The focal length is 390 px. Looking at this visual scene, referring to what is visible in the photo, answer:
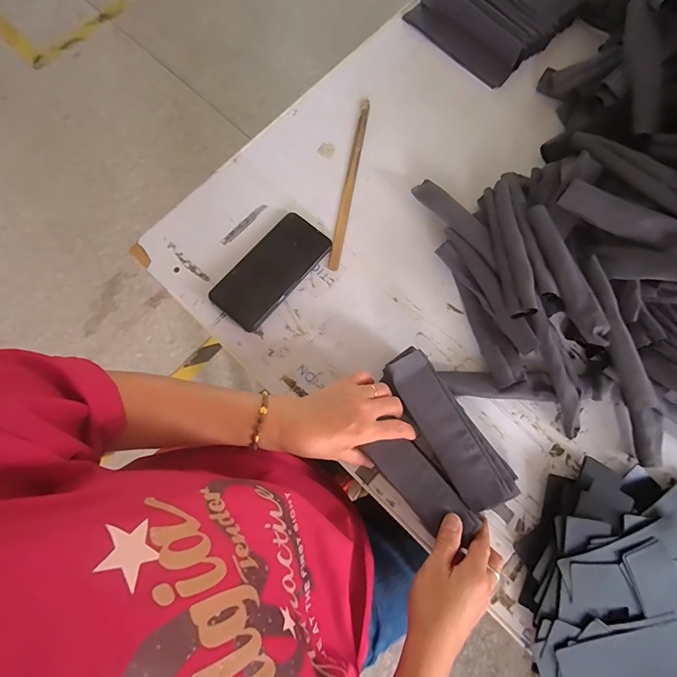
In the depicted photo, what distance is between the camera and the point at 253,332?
0.503 m

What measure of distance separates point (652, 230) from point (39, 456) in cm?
60.1

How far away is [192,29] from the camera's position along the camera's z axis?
4.941ft

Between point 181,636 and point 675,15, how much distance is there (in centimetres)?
74.4

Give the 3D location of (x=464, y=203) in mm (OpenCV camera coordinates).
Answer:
(174, -186, 531)

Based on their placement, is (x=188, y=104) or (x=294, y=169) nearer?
(x=294, y=169)

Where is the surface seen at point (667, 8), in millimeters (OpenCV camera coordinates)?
(380, -380, 445)

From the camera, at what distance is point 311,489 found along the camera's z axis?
42.2cm

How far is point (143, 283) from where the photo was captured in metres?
1.338

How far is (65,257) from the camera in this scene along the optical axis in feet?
4.590

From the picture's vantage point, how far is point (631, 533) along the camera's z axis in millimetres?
407

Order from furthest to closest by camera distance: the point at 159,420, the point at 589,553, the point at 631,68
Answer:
the point at 631,68
the point at 589,553
the point at 159,420

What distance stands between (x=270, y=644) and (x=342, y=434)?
0.188 metres

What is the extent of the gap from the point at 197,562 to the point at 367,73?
649mm

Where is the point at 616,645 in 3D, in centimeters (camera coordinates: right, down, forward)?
(29.0, 32.0, 40.3)

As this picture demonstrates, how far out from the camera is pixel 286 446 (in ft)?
1.297

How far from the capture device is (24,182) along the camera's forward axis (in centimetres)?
148.3

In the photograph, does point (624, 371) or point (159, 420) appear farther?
point (624, 371)

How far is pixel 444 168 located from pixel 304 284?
264mm

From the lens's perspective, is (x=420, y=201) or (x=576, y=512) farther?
(x=420, y=201)

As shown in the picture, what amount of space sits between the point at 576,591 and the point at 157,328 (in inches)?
51.07

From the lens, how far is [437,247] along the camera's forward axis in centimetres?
51.3

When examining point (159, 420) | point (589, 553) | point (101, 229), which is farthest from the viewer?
point (101, 229)
